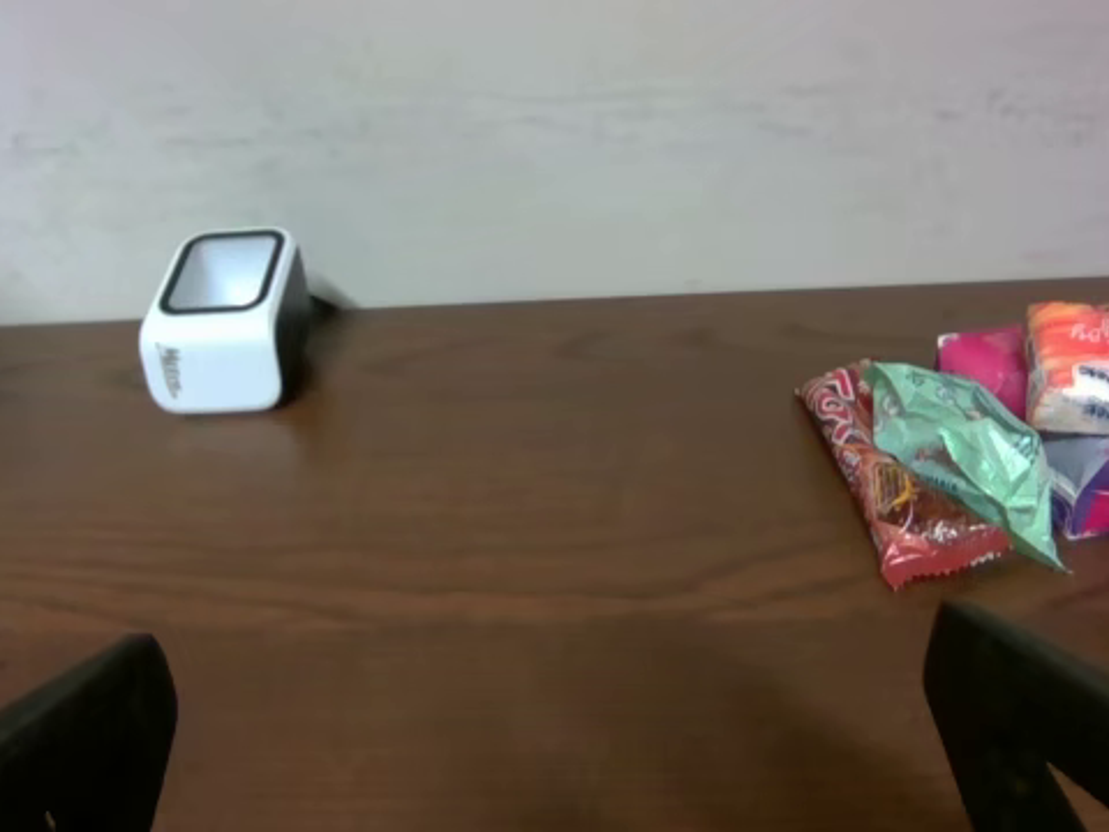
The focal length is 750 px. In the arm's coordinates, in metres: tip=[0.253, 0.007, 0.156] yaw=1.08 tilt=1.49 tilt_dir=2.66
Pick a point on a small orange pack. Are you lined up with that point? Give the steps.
Small orange pack: pixel (1103, 366)
Spot straight below the gripper: below the picture
Gap right in the picture ≈ 0.243 m
Gap up in the picture ≈ 0.228 m
Picture right, in the arm's axes = (cos(yaw), sin(yaw)) = (cos(1.08), sin(1.08)) = (0.471, 0.882)
Picture up, in the arm's axes = (-sin(yaw), cos(yaw)) = (-0.882, 0.471)
Move = gap right * picture right + gap up * picture up = 0.243 * (0.471, 0.882) + 0.228 * (-0.882, 0.471) = (-0.087, 0.322) m
Target = tip + move = (0.253, 0.007) + (-0.087, 0.322) = (0.166, 0.329) m
Distance to move = sqrt((-0.087)^2 + 0.322^2) = 0.334 m
Lined up (within 0.02 m)? 0.334 >= 0.02, so no
